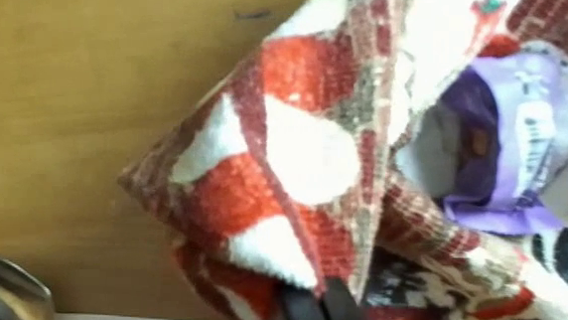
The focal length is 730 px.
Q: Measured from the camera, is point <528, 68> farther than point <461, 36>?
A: Yes.
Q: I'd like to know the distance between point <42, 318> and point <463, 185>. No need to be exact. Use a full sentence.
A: As the crow flies, point <42, 318> to point <463, 185> is 7 inches.
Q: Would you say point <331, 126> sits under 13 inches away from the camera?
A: Yes.
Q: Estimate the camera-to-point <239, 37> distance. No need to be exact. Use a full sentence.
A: Looking through the camera, point <239, 37> is about 12 inches away.
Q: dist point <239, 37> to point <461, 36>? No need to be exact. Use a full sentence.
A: Measured in 3D, the distance from point <239, 37> to point <461, 36> is 5 inches.
